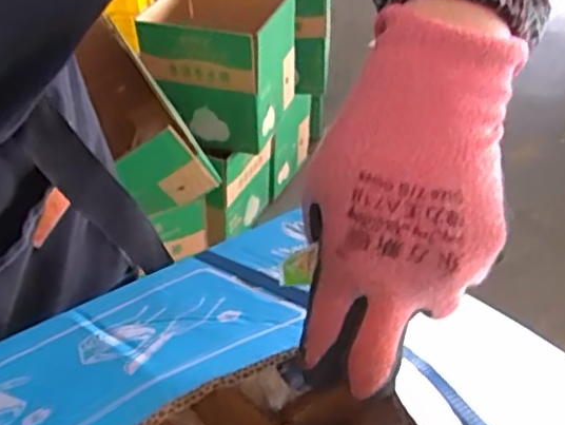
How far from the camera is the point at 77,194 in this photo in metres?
0.410

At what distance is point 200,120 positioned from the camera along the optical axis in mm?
1459

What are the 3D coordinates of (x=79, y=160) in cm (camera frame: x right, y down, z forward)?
(-12.7, -3.2, 40.7)

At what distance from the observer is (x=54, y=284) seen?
468mm

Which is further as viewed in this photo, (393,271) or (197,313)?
(197,313)

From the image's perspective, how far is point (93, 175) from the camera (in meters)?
0.415

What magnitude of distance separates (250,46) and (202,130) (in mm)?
239

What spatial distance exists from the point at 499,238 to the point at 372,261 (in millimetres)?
52

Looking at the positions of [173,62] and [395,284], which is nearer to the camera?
[395,284]

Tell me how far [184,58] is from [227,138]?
0.200 metres

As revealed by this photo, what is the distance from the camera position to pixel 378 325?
256mm

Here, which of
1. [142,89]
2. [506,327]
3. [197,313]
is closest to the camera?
[197,313]

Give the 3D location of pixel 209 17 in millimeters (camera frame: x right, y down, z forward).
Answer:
(-176, -469, 1562)

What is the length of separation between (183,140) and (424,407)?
2.973 ft

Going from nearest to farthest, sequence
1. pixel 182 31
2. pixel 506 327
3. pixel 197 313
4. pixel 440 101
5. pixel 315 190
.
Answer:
pixel 440 101 → pixel 315 190 → pixel 197 313 → pixel 506 327 → pixel 182 31

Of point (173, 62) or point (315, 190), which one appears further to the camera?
point (173, 62)

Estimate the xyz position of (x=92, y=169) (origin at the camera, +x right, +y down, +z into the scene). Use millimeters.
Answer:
(-121, -27, 414)

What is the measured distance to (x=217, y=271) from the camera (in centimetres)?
41.2

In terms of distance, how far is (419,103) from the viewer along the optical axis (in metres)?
0.246

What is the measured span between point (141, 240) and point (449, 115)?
25.6cm

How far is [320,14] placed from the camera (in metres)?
1.585

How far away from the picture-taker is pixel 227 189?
4.943 feet

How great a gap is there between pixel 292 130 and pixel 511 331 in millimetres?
1512
